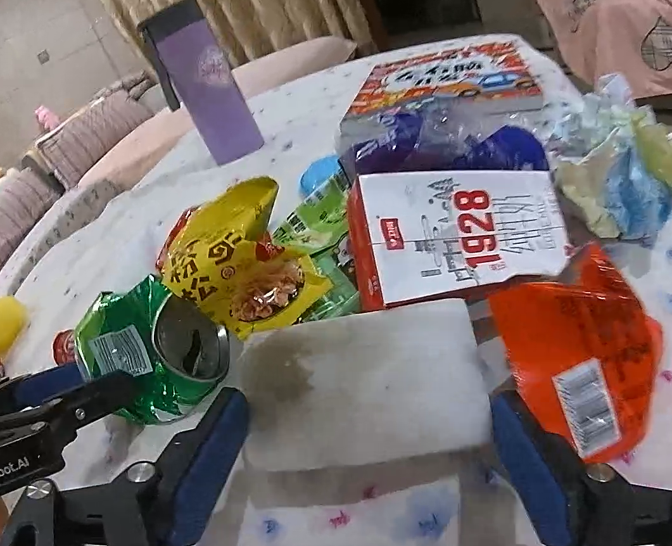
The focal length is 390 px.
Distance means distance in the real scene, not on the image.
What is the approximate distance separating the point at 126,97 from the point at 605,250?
8.858 feet

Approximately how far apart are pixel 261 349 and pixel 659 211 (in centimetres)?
18.3

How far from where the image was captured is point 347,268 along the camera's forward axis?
0.18 meters

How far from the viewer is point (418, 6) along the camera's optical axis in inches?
109.70

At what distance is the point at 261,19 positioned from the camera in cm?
192.7

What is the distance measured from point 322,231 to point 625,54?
4.116 feet

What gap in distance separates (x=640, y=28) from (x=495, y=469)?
1.33m

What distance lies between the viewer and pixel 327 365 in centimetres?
11.8

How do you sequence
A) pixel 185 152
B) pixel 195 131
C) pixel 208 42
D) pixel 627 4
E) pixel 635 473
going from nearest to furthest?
1. pixel 635 473
2. pixel 208 42
3. pixel 185 152
4. pixel 195 131
5. pixel 627 4

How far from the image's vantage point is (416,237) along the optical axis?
0.408 feet

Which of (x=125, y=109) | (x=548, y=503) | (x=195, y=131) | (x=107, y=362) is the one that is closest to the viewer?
(x=548, y=503)

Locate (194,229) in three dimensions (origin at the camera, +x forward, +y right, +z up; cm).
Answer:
(15.6, -6.0, 1.8)

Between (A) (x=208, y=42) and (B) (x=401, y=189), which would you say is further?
(A) (x=208, y=42)

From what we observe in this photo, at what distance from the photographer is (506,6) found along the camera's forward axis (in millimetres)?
2469

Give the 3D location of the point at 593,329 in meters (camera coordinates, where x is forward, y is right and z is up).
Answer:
(0.095, 0.075, -0.016)

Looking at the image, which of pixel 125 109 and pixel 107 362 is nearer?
pixel 107 362

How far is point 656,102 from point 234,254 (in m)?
1.46

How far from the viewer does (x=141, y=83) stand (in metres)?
2.25

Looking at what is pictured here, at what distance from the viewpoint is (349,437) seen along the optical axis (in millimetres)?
110

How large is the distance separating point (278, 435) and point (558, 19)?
170.2 cm

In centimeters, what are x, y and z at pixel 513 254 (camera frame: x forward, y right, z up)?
(12.2, 6.0, 0.7)

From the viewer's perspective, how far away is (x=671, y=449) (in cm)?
8.6
